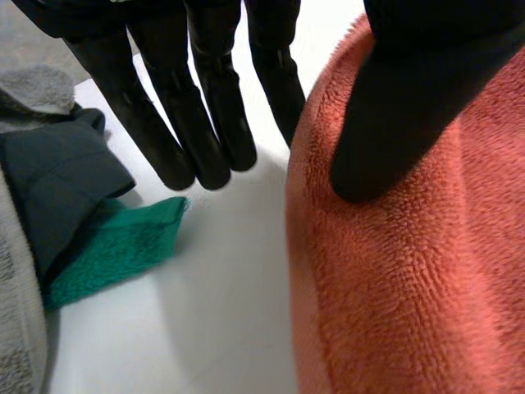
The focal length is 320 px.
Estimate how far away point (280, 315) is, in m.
0.126
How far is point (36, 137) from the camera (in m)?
0.187
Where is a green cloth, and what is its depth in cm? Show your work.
Position in the image: (114, 245)
Edge pixels: (53, 266), (185, 211)
Size in pixels = sqrt((185 - 53)^2 + (266 - 211)^2) = 143 px
Real size ≈ 7.4 cm
Depth = focal length * real size / size in pixels = 320 * 7.4 / 143 = 16.6 cm
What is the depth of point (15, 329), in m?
0.133
